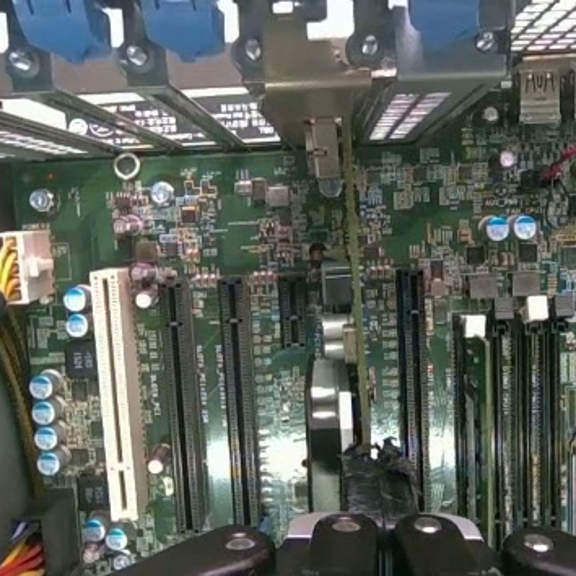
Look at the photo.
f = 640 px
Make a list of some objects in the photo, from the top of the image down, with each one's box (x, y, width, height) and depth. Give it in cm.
1. white PCI slot: [89, 268, 59, 253]; 21.3 cm
2. black RAM slot: [395, 270, 35, 241]; 22.2 cm
3. black RAM slot: [277, 273, 31, 75]; 22.3 cm
4. black RAM slot: [218, 277, 44, 249]; 22.4 cm
5. black RAM slot: [161, 280, 47, 252]; 22.7 cm
6. black RAM slot: [511, 321, 54, 206]; 23.1 cm

